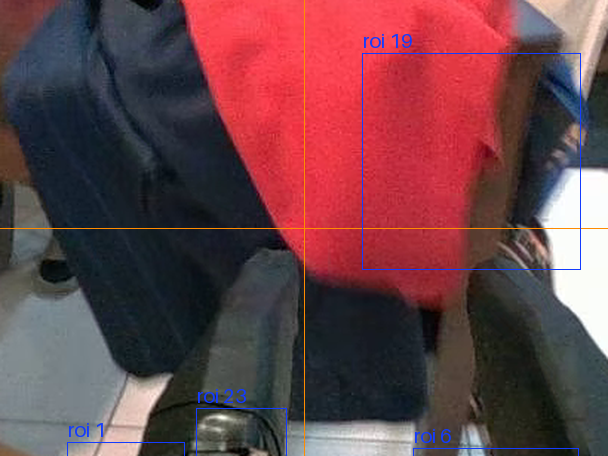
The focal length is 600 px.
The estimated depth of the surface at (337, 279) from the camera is 32.9 centimeters.
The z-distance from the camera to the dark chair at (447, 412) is 59.7 centimeters.
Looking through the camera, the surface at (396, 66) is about 29.9 centimeters away.
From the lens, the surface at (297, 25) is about 30.8 centimeters away.
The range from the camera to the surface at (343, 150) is 30.5 centimeters.
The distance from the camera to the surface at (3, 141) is 37.4 centimeters.
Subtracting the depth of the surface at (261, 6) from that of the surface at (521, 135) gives 7.4 centimeters.
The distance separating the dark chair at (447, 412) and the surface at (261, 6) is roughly 43.9 centimeters.
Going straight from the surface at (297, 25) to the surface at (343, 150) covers 6.9 centimeters.
